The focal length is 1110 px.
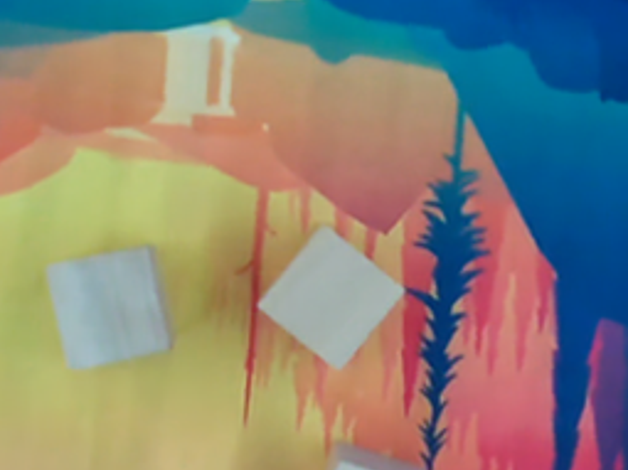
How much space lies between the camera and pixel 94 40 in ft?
1.107

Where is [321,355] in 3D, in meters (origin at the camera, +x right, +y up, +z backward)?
(0.002, -0.034, -0.313)

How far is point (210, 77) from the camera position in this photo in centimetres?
33.9

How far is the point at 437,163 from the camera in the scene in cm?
34.1

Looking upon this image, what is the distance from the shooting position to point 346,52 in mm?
339

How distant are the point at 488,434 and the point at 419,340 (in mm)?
37

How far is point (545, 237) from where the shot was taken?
0.342m

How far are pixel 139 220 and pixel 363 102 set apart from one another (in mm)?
77

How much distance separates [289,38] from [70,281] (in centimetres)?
9.8

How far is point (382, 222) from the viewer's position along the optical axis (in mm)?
341

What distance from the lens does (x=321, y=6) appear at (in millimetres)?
339

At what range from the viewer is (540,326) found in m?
0.342

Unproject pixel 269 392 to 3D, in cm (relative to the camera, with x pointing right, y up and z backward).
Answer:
(-1.4, -4.9, -34.1)

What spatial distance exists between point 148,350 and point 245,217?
54mm

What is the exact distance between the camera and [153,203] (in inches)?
13.36

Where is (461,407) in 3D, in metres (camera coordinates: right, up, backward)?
(0.046, -0.054, -0.343)

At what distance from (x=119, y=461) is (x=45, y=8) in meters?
0.138

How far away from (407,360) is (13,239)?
125 mm
